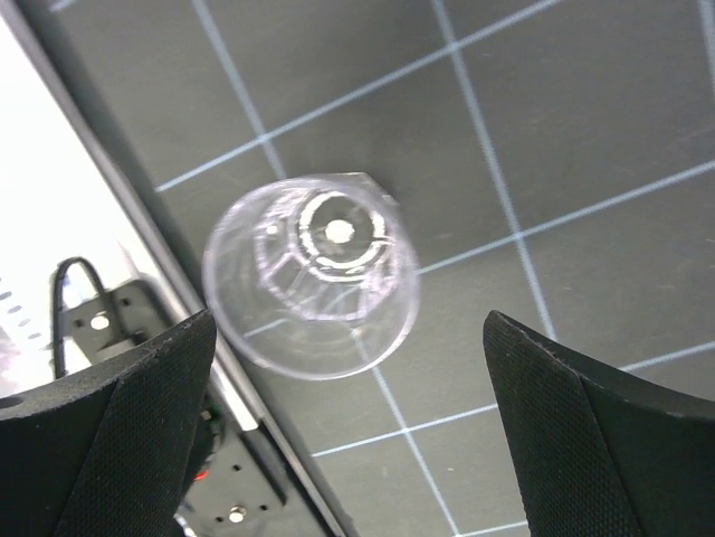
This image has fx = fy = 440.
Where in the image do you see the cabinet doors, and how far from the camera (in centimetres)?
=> Not in frame
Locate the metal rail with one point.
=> (x=136, y=228)
